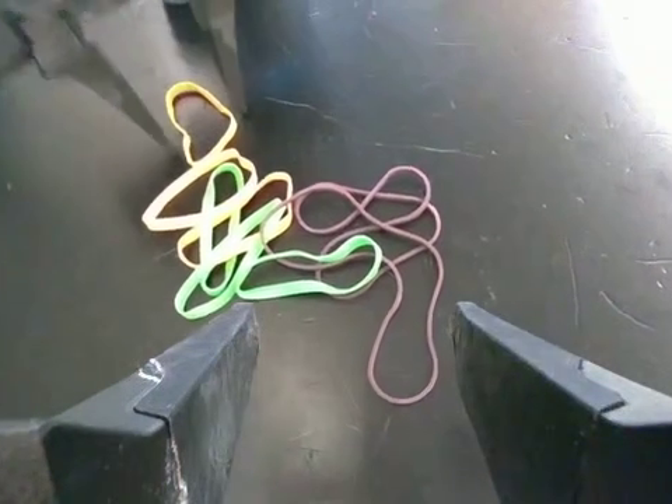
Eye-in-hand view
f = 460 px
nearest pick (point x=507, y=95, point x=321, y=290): point x=321, y=290
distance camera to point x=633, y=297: 20.7 centimeters
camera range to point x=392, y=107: 27.4 centimeters
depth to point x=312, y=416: 20.5 centimeters
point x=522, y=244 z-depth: 22.5 centimeters
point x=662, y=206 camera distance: 22.3 centimeters
